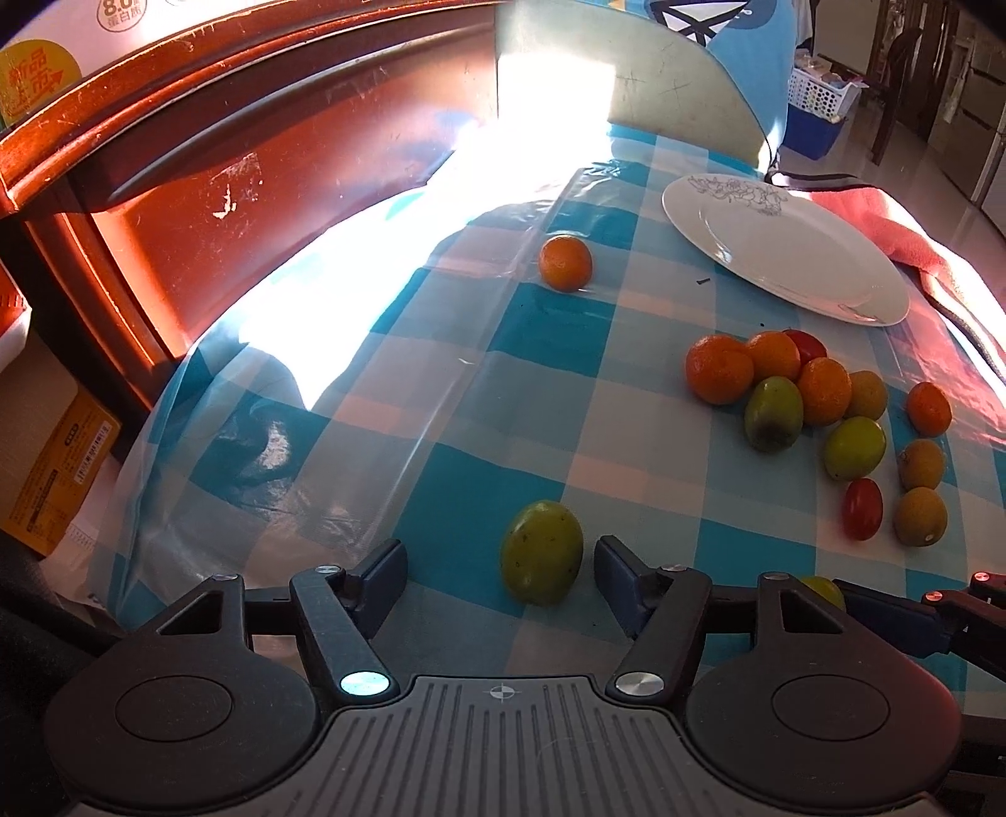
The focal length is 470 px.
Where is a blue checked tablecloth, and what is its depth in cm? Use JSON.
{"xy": [553, 327], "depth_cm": 23.5}
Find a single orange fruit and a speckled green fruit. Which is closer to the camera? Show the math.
Single orange fruit: at (566, 262), depth ≈ 23.6 cm
Speckled green fruit: at (542, 552), depth ≈ 14.6 cm
Depths: 14.6 < 23.6
Answer: speckled green fruit
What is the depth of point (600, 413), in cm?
20.4
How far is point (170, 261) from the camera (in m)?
0.170
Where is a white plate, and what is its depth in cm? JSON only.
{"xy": [786, 251], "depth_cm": 28.3}
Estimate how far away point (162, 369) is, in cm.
19.6
